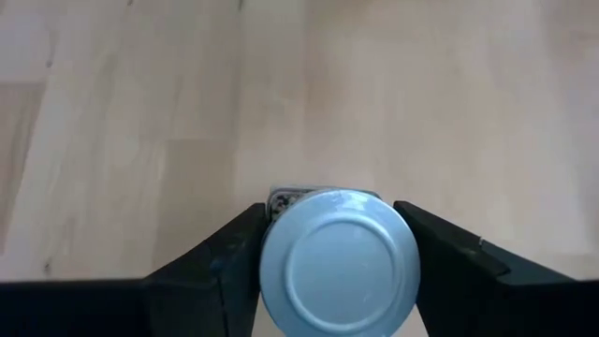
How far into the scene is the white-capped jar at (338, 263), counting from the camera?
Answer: Around 0.077 m.
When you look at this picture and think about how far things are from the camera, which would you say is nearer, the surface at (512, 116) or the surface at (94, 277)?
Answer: Pretty sure it's the surface at (94, 277).
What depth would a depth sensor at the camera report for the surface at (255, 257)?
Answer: Approximately 0.085 m.
